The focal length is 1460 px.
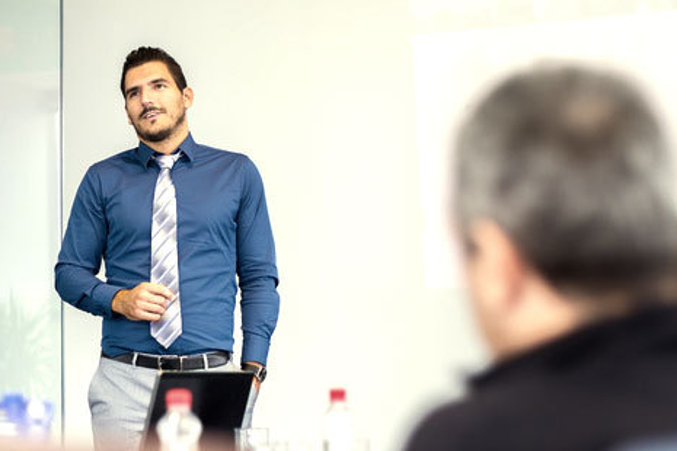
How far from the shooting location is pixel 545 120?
4.13ft

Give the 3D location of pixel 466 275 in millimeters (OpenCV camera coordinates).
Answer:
(115, 45, 1313)

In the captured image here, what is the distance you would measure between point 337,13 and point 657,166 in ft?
18.0

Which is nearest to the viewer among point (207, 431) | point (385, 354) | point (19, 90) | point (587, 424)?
point (587, 424)

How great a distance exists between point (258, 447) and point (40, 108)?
158 cm

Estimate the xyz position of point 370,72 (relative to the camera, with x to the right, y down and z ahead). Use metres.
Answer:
(0.14, -0.69, 6.59)

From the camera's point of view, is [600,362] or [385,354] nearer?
[600,362]

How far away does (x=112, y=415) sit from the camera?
160 inches

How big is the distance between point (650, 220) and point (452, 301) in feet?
16.8

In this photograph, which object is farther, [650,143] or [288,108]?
[288,108]

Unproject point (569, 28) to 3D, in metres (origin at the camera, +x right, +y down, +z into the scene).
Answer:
(0.99, -0.84, 6.27)

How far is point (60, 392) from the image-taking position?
392 centimetres

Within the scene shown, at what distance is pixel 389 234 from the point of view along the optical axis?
6492 millimetres

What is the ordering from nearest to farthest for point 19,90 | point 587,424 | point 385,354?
point 587,424 → point 19,90 → point 385,354

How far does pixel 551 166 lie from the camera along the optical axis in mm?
1249

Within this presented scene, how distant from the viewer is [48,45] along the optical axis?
3972 millimetres

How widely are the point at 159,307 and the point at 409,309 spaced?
98.3 inches

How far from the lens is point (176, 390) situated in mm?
2693

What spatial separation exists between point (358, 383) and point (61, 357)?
105 inches

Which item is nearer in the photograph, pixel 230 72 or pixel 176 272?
pixel 176 272

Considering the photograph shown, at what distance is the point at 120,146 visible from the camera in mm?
7010

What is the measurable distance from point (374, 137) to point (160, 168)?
2.28 meters

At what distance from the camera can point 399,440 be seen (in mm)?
6347
